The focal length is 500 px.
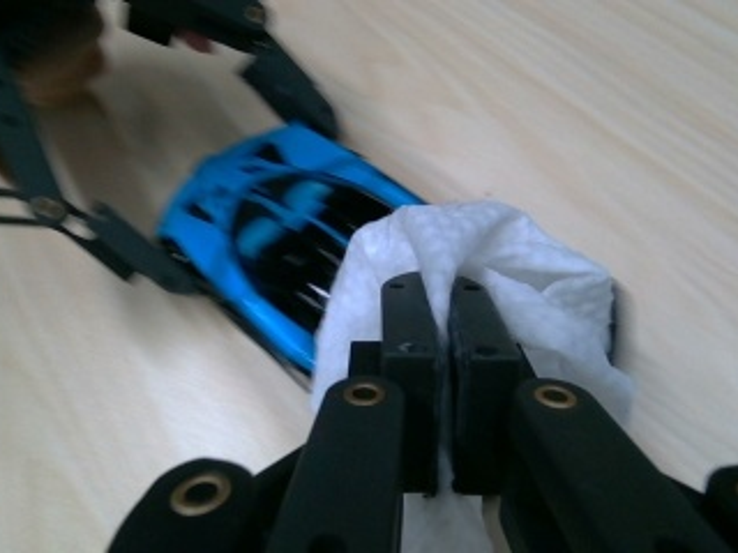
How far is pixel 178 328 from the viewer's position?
0.17 metres

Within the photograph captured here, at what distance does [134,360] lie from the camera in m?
0.17

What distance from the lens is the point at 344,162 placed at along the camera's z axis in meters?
0.16

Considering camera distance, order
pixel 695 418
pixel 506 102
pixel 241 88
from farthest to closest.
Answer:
1. pixel 241 88
2. pixel 506 102
3. pixel 695 418

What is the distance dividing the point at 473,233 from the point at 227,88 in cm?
16.2

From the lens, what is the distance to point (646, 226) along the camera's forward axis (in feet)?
0.53

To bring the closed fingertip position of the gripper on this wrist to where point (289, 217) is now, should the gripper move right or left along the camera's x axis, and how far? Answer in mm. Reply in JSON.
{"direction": "left", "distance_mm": 35}

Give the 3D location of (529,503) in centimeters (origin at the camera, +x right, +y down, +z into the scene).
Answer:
(2.1, 3.0, 6.5)

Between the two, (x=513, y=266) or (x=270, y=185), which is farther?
(x=270, y=185)

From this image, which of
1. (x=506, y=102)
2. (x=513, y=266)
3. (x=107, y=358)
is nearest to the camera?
(x=513, y=266)

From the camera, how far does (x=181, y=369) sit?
161 millimetres

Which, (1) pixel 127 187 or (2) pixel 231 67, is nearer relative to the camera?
(1) pixel 127 187

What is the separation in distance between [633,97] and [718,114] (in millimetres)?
30

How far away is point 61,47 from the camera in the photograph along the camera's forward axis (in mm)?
170

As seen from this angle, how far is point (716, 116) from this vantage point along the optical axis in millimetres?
180

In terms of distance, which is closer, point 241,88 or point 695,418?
point 695,418

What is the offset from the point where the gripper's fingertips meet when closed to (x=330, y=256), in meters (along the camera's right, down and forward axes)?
(-0.022, -0.012, 0.025)

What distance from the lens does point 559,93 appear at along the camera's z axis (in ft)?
0.64

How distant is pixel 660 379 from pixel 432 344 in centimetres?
9.7

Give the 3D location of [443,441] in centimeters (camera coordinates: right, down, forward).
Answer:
(1.2, 2.6, 7.9)

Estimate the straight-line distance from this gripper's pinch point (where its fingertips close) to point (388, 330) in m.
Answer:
0.03

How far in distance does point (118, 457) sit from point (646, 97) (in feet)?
0.73

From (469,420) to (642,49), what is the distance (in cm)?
19.7

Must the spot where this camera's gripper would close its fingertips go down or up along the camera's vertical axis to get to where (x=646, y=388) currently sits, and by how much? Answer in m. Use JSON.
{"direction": "down", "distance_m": 0.025}

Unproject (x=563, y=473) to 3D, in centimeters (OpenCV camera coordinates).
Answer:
(2.1, 2.1, 5.4)

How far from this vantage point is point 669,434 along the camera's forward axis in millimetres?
132

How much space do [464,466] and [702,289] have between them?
0.384 ft
